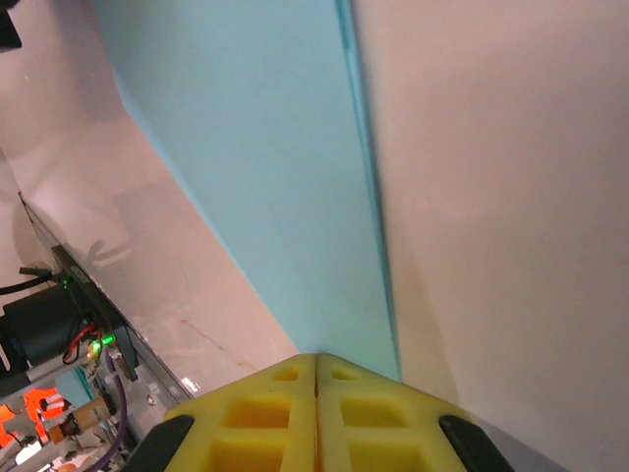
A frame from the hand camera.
Relative to the camera, the surface at (178, 75) sits at a depth of 9 centimeters.
Relative to the camera, the surface at (128, 355) sits at a depth of 32 centimeters.
Relative to the camera, the surface at (187, 360) sits at a depth of 20 centimeters.
Relative to the camera, the surface at (77, 104) sits at a depth of 17 centimeters.
Relative to the camera, the surface at (154, 14) sits at a depth of 9 centimeters.
Relative to the camera, the surface at (41, 299) sits at a depth of 35 centimeters.
The surface at (117, 107) has a depth from the camera of 13 centimeters.
The segment joining the surface at (128, 355) and the surface at (154, 14) has a length of 30 centimeters.
